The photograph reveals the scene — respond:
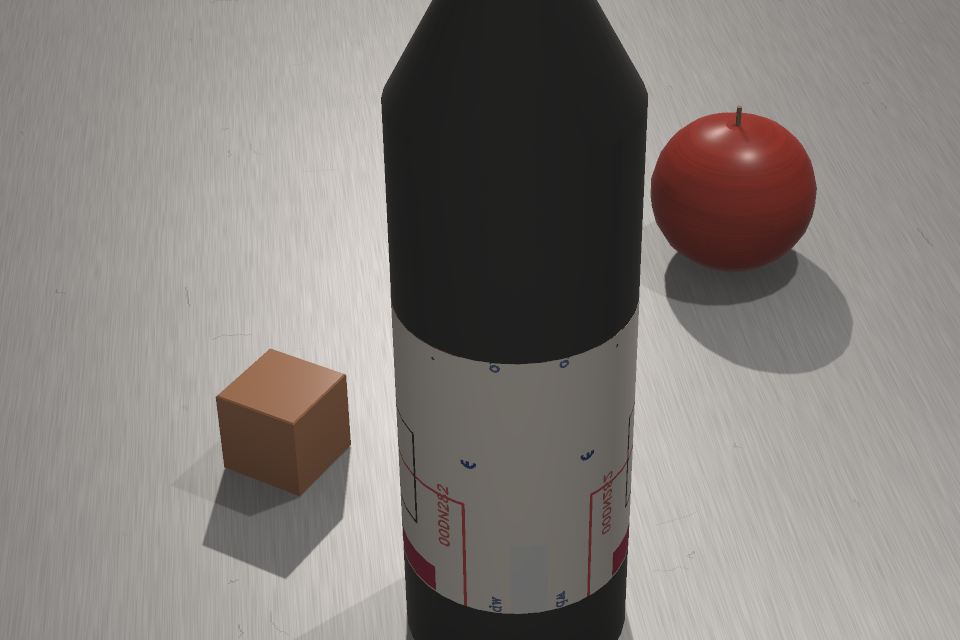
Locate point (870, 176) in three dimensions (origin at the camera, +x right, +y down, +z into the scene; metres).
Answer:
(0.216, -0.079, 1.007)

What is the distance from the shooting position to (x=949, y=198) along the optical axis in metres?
0.99

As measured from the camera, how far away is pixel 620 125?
1.891ft

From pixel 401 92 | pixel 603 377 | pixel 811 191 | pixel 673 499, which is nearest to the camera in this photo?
pixel 401 92

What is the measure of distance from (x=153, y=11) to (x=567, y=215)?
0.68m

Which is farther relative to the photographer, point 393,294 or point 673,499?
point 673,499

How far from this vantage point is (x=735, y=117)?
90.8 cm

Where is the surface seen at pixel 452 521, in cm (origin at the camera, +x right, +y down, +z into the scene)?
(-1.0, 7.3, 65.7)

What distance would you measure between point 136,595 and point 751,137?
371mm

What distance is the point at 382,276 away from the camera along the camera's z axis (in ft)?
3.06

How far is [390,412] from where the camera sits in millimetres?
840

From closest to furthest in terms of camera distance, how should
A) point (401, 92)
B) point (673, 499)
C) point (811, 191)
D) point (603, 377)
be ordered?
1. point (401, 92)
2. point (603, 377)
3. point (673, 499)
4. point (811, 191)

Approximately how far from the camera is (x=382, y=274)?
0.93m

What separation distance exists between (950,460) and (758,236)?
0.15 m

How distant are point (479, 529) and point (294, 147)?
43.9 centimetres

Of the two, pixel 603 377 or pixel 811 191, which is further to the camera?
pixel 811 191

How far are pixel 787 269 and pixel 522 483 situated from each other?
1.107ft

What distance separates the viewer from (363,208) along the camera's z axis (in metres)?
0.99

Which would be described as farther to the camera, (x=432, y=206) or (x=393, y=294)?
(x=393, y=294)

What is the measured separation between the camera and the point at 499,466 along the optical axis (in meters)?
0.63

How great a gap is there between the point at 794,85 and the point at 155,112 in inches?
15.06

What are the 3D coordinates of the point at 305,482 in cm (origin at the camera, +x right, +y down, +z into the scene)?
(-7.6, 7.1, 79.2)

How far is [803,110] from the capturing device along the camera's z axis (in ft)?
3.51
